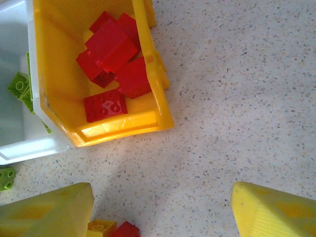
Query: Need depth of pixel column 29, row 169 from the camera.
[A] 5.7 inches
[B] 11.0 inches
[C] 1.5 inches
[D] 2.9 inches
Result: [B] 11.0 inches
Query: Need depth of the stray green brick near column 6, row 177 from the camera.
[A] 2.6 inches
[B] 22.0 inches
[C] 5.3 inches
[D] 10.8 inches
Result: [D] 10.8 inches
Query: Need depth of the white bin near column 29, row 148 from the camera.
[A] 9.3 inches
[B] 17.7 inches
Result: [A] 9.3 inches
Query: Need depth of the yellow bin near column 54, row 50 from the camera.
[A] 8.4 inches
[B] 5.0 inches
Result: [A] 8.4 inches
Query: Need depth of pixel column 21, row 49 from the camera.
[A] 6.0 inches
[B] 11.5 inches
Result: [B] 11.5 inches
